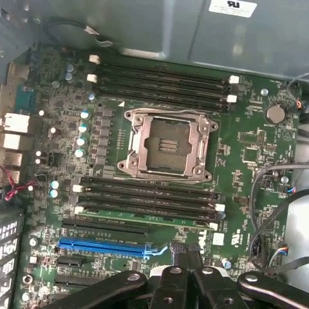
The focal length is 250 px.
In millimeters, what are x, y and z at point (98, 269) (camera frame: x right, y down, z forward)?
(-60, 126, 278)

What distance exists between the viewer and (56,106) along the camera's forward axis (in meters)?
0.284

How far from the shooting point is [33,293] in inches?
10.99

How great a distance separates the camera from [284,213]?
0.271m

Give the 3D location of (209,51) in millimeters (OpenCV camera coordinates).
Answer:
(53, -100, 242)

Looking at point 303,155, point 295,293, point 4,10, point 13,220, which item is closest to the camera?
point 295,293

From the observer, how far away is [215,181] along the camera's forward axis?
10.89 inches

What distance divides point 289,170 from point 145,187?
0.533 feet

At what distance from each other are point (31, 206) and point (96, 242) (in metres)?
0.081

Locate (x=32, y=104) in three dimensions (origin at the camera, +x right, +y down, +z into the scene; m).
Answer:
(-0.131, -0.054, 0.282)

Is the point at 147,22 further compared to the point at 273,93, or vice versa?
the point at 273,93

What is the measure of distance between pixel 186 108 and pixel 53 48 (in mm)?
159

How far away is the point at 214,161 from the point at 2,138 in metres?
0.215

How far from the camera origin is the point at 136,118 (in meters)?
0.275

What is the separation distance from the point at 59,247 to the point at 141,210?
0.094 m

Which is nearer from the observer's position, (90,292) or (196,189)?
(90,292)

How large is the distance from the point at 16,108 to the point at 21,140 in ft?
0.118

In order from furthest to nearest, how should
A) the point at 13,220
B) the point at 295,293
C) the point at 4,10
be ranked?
the point at 13,220, the point at 4,10, the point at 295,293

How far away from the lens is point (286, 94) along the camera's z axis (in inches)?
10.94

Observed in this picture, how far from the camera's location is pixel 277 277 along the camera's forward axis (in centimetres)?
27.8

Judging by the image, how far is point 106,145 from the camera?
27.6 centimetres

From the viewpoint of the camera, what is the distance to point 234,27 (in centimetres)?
19.5
